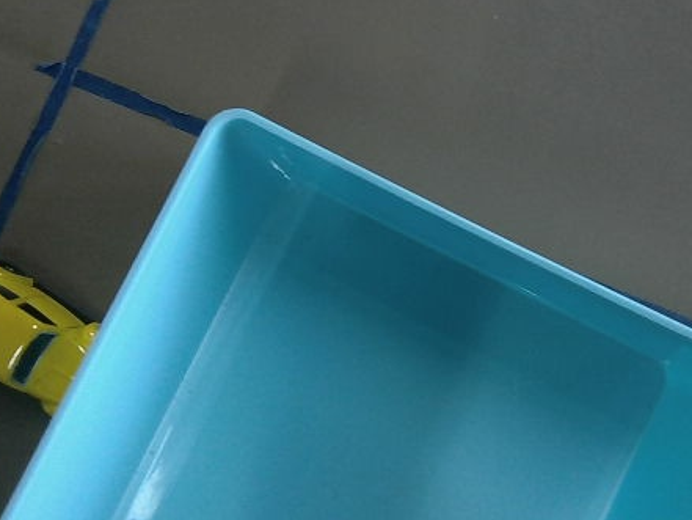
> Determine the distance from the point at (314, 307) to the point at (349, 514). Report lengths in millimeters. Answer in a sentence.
The distance separating the point at (314, 307) and the point at (349, 514) is roughly 107mm.
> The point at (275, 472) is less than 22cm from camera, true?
no
